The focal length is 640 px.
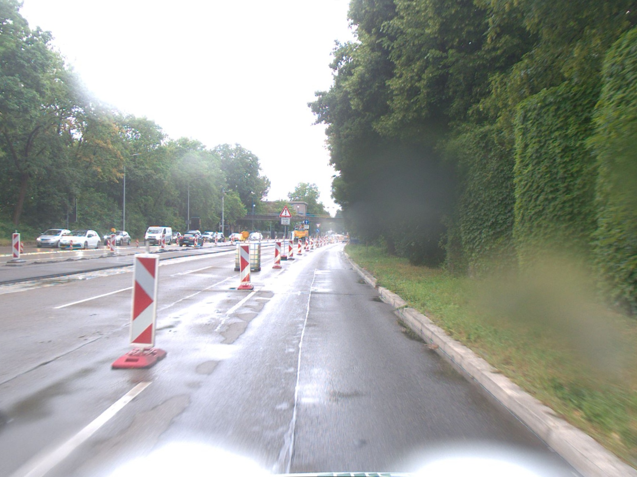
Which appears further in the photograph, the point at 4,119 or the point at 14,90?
the point at 4,119

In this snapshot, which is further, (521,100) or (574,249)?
(521,100)

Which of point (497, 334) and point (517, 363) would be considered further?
point (497, 334)

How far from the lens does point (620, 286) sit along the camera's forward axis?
10.0m

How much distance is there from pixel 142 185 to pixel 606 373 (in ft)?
257

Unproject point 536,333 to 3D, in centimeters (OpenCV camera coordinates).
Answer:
(285, 119, 836)

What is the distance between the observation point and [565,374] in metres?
6.26

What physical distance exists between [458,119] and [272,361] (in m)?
15.1

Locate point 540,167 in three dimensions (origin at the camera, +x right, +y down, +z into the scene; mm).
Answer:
(4912, -1507, 14064)

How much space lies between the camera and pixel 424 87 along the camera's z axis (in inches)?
840

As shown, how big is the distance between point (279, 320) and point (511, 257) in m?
8.49

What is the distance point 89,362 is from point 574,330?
6.12 metres

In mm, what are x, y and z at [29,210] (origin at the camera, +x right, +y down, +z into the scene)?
(-25337, -2373, 56995)

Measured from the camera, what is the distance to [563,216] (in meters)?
13.4

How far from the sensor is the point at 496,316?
10025 mm

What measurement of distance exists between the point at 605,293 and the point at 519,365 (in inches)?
208

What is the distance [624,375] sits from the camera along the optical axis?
20.0 ft

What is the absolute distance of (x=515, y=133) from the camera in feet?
53.1

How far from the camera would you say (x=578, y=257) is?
1302cm

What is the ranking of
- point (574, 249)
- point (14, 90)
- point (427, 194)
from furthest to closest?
1. point (14, 90)
2. point (427, 194)
3. point (574, 249)

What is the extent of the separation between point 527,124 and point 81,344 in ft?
35.3

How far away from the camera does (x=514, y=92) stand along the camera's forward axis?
16392 mm

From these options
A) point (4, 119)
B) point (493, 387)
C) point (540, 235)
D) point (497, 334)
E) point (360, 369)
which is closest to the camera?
point (493, 387)
